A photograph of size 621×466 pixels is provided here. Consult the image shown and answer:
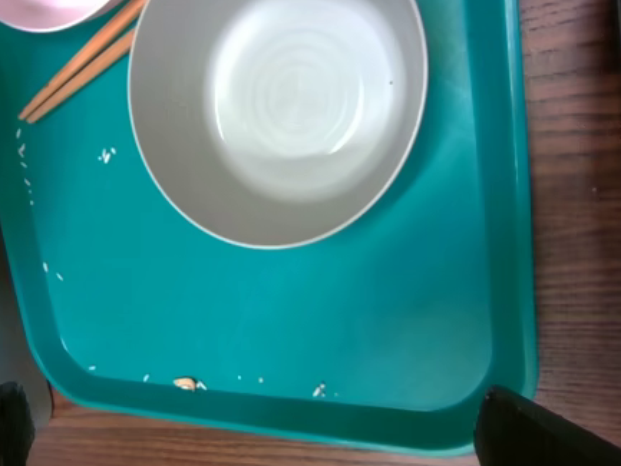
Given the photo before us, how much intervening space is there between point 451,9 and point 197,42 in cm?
10.7

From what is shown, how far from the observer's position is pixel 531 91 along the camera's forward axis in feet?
0.619

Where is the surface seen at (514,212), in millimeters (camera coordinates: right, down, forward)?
(76, -7, 186)

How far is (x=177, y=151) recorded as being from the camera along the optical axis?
21.3 centimetres

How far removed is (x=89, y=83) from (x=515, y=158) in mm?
223

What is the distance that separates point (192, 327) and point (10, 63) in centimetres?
20.3

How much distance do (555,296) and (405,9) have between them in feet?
0.417

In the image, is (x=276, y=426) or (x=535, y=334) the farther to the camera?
(x=276, y=426)

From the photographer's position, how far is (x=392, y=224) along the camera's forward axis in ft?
0.698

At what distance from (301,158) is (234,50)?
59mm

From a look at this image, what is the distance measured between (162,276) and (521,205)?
0.185m

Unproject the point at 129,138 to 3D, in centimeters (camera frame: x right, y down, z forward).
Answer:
(-10.2, -5.3, 25.2)

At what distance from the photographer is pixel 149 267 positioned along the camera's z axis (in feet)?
0.866

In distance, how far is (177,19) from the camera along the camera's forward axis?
0.193m

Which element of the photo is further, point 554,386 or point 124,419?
point 124,419

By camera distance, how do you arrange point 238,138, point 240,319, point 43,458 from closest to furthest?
point 238,138 → point 240,319 → point 43,458

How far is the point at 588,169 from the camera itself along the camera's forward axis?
18.7cm

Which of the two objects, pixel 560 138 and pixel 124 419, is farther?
pixel 124 419

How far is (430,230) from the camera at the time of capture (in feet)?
0.681

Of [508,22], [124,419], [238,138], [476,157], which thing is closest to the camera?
[508,22]

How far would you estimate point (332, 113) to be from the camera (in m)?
0.210

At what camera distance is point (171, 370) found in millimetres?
273

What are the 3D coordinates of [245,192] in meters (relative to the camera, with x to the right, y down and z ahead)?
(-0.031, -0.019, 0.221)
